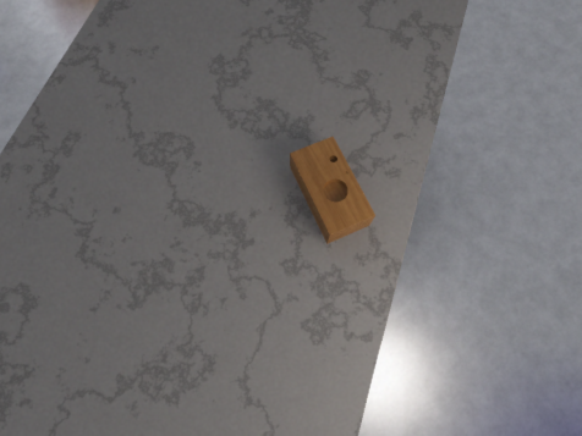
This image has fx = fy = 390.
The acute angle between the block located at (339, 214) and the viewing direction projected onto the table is 22 degrees.
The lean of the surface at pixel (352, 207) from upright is 90 degrees.
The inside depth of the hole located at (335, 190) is 1.5 centimeters.
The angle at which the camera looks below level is 72 degrees.
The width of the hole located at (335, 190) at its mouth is 4.1 centimeters.
